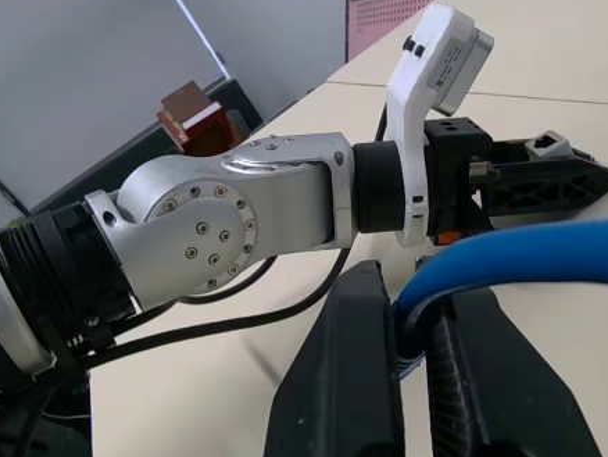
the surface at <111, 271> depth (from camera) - 24.3 cm
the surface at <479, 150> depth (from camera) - 26.2 cm
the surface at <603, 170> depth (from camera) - 27.0 cm
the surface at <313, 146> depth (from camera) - 27.5 cm
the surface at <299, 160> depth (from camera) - 26.6 cm
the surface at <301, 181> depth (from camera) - 26.4 cm
